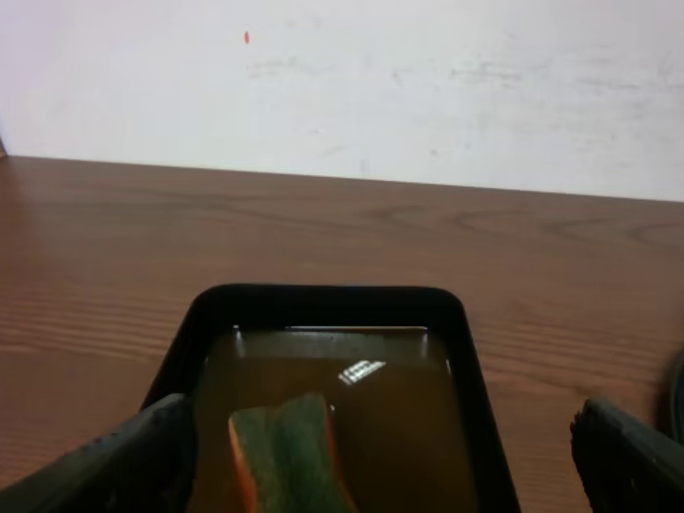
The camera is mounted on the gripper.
point (431, 402) depth value = 30 cm
depth at point (667, 156) = 53 cm
measured depth of point (478, 198) = 57 cm
depth reading for point (59, 385) = 32 cm
point (220, 456) depth value = 27 cm
